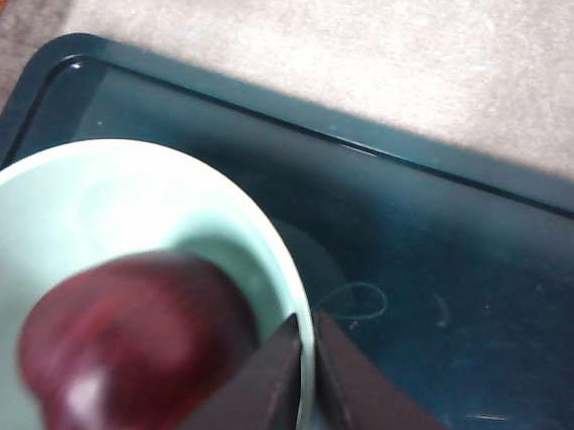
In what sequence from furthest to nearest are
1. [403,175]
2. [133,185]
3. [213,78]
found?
1. [213,78]
2. [403,175]
3. [133,185]

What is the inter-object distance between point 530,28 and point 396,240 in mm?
95

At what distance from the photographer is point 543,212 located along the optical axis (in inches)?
5.94

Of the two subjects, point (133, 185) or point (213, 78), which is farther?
point (213, 78)

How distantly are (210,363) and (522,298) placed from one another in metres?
0.103

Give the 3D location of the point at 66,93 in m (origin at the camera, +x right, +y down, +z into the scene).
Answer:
(-0.095, -0.053, 0.202)

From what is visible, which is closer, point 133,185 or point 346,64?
point 133,185

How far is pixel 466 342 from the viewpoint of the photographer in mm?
148

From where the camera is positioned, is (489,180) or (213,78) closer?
(489,180)

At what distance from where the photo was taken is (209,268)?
0.449 feet

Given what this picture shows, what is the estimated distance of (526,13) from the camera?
16.9 centimetres

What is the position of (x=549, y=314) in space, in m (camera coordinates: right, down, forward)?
(0.086, 0.032, 0.145)

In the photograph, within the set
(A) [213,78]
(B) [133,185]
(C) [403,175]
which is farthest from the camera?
(A) [213,78]

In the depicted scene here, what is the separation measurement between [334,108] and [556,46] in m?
0.084

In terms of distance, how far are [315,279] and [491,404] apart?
0.070m

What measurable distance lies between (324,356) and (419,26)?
139 millimetres

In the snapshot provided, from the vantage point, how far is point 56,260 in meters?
0.148

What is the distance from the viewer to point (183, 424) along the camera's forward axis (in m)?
0.074

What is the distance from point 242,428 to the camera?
71 mm

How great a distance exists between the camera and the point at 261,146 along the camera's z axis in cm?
17.8

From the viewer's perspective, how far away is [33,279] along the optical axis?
146 mm

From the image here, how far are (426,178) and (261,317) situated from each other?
0.077m

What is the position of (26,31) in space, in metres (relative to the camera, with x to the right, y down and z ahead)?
(-0.121, -0.086, 0.218)
